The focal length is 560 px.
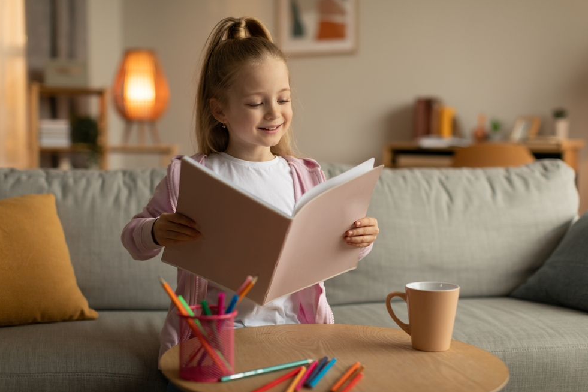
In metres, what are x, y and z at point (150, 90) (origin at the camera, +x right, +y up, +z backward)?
(-0.97, 0.71, -3.76)

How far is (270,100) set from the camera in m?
1.09

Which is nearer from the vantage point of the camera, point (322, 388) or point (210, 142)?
point (322, 388)

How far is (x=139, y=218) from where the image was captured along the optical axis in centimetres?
108

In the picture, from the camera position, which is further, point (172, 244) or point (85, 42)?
point (85, 42)

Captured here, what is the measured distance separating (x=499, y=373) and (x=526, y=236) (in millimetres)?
1032

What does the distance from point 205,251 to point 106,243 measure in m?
0.73

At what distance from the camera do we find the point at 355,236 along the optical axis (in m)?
0.98

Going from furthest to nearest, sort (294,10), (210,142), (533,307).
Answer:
(294,10) > (533,307) > (210,142)

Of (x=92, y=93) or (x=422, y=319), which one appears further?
(x=92, y=93)

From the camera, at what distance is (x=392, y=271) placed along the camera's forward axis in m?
1.63

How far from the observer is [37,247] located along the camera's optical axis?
54.1 inches

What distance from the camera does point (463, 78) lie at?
12.7ft

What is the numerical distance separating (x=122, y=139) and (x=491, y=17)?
295 cm

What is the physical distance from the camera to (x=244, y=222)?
831 millimetres

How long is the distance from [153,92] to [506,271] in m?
2.79

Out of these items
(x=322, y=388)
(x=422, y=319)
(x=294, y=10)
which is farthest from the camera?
(x=294, y=10)

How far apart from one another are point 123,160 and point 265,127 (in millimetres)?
3790

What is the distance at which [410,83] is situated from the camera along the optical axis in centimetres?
400

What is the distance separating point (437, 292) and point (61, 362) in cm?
79

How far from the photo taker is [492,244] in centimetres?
168

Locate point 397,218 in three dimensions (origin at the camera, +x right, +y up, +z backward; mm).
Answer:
(311, -67, -1670)

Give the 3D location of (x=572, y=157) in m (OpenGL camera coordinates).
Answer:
(1.68, 0.23, -3.36)
